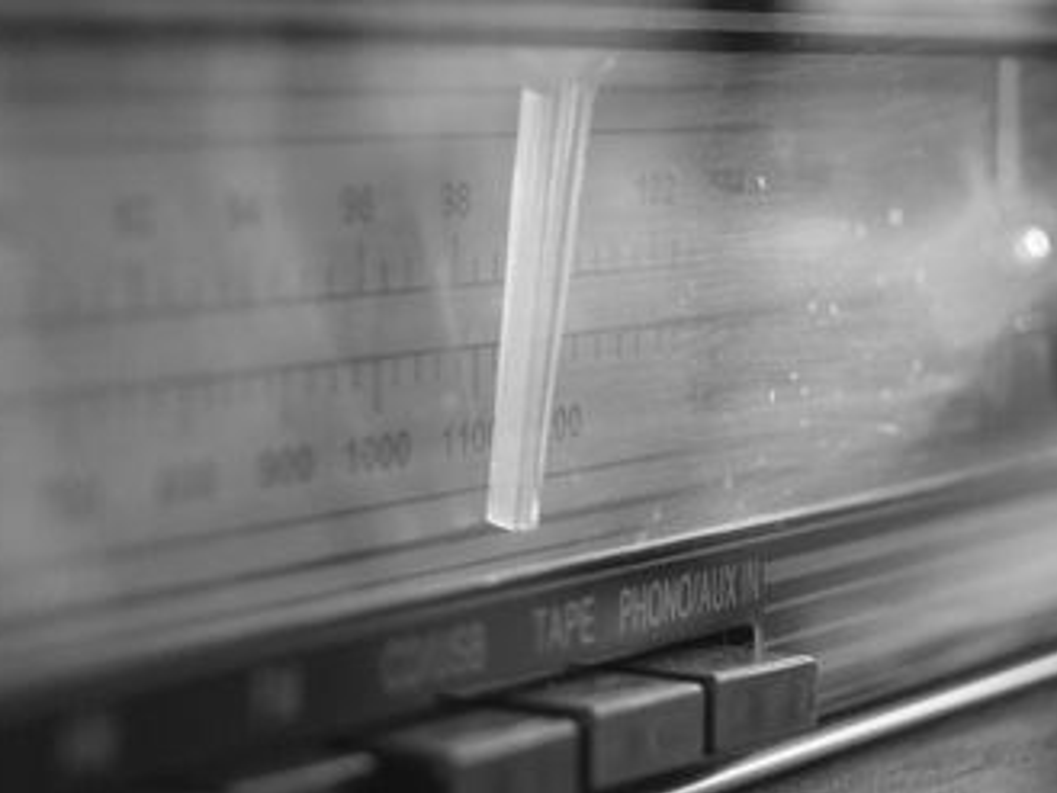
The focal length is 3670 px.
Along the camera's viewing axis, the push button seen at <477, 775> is 38.4cm out.
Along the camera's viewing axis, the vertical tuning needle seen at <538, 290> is 40.6cm out.
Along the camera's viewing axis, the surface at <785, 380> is 44.7cm out.
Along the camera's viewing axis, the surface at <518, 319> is 40.4cm out.
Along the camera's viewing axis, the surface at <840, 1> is 44.9cm out.
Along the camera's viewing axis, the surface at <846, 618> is 46.2cm out.
